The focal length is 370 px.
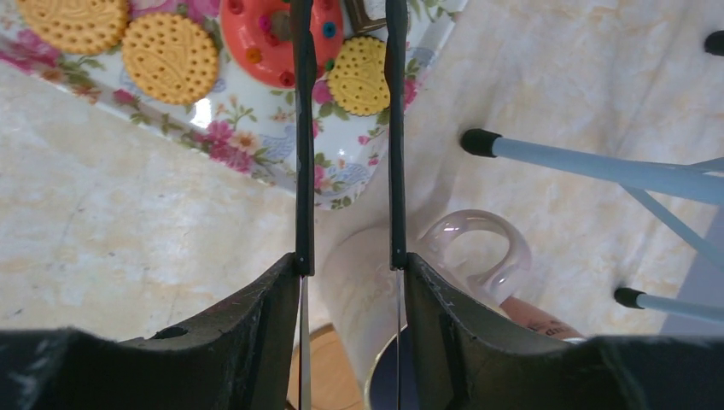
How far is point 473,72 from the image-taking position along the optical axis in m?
0.267

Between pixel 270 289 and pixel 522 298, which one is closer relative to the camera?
pixel 270 289

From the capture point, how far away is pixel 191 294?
254 millimetres

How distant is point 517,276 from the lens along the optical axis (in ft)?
0.667

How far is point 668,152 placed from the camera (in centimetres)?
34.4

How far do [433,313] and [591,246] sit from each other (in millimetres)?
327

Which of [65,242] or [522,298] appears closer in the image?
[65,242]

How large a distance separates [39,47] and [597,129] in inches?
15.36

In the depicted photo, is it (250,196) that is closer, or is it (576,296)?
(250,196)

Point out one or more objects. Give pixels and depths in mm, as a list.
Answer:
- red cake [273, 34]: 196 mm
- yellow biscuit [359, 77]: 235 mm

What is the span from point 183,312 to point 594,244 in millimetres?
360

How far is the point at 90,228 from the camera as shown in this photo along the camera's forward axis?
0.225 metres

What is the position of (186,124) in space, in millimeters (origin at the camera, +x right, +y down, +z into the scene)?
(-106, -50, 221)

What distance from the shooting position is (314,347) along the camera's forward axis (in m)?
0.286

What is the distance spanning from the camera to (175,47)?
0.652 ft

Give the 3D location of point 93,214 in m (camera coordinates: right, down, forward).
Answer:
(-0.165, 0.004, 0.224)

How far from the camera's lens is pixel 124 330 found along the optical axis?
248 mm

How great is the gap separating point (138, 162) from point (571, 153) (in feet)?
0.858
